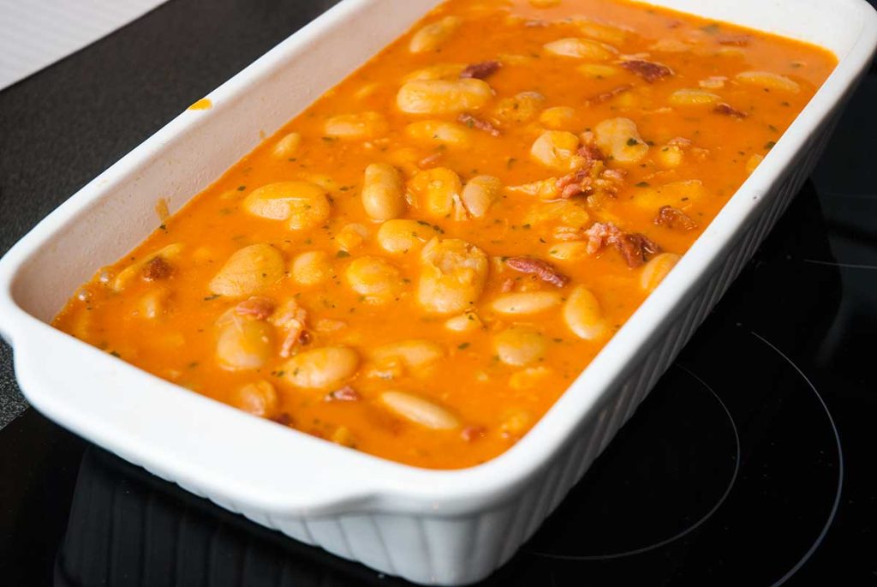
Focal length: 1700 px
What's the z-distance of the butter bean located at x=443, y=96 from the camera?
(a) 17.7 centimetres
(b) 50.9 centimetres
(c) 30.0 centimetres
b
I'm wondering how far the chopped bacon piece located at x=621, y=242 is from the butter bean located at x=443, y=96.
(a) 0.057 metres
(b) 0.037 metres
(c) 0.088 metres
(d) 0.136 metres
c
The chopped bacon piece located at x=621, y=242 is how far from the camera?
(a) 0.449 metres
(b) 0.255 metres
a
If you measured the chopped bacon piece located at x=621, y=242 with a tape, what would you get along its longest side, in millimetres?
20 millimetres
